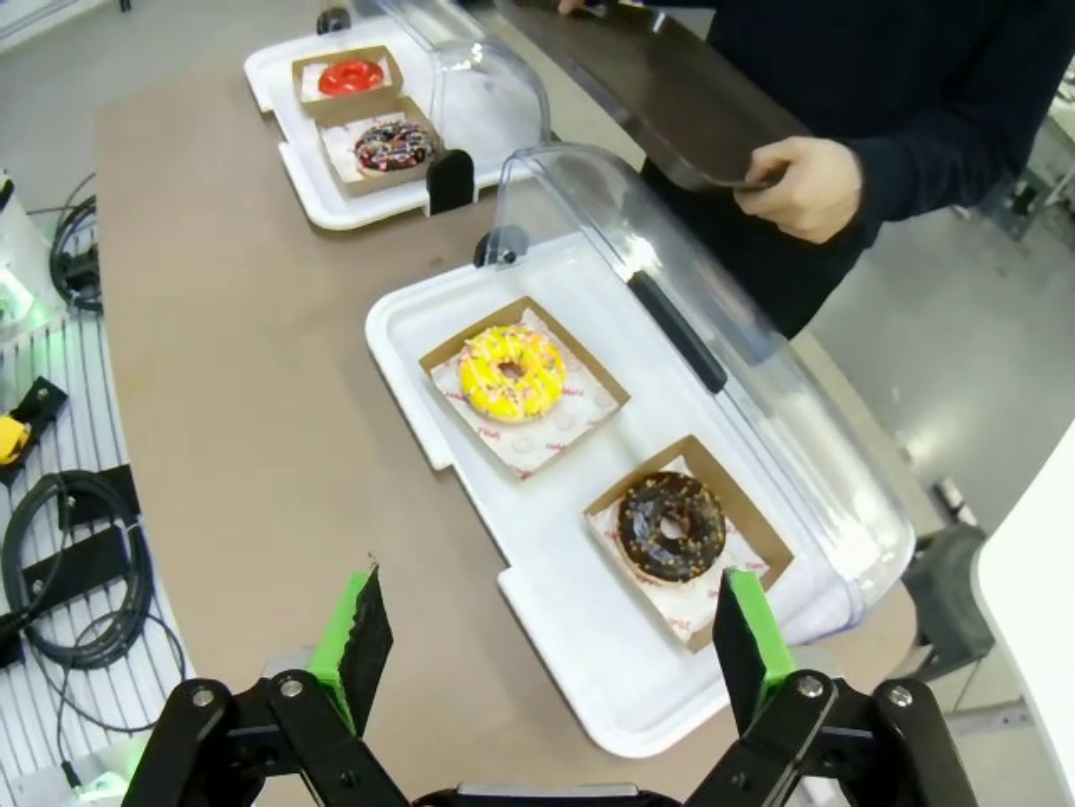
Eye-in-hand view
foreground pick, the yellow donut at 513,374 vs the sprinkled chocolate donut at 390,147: the yellow donut
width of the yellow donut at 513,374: 0.09 m
